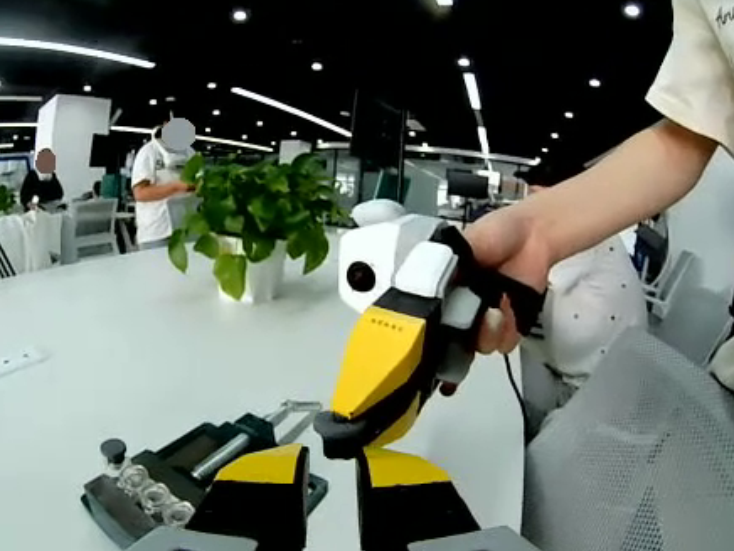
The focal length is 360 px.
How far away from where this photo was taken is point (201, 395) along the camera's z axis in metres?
0.35

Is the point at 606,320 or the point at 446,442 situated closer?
the point at 446,442

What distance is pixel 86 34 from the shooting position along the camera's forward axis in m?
2.53

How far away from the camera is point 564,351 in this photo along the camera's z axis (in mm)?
817

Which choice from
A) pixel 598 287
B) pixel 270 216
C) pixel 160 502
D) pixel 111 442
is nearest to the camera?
pixel 160 502

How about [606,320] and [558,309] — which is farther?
[558,309]

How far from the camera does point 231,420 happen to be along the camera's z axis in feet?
1.04

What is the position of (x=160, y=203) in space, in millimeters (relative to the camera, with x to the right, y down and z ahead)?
(-999, -371, 1516)

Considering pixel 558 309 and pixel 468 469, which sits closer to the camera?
pixel 468 469

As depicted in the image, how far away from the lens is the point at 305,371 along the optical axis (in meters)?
0.45

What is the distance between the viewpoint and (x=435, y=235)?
181mm

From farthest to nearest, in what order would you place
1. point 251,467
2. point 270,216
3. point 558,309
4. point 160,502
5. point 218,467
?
point 558,309
point 270,216
point 218,467
point 160,502
point 251,467

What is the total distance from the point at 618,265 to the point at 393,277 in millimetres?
787

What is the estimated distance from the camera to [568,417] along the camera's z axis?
0.28m

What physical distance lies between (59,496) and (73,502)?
16 millimetres

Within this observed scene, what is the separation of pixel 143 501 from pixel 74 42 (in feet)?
17.19

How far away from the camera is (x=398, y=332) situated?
12.2 centimetres

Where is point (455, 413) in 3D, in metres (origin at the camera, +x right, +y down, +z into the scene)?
(0.104, 0.155, 0.378)

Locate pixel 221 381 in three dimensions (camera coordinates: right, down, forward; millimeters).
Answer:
(-173, 127, 388)

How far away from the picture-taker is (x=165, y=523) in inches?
5.48

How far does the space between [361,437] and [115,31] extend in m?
4.92

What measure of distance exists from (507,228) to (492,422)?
0.843ft

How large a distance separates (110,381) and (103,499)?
0.795ft
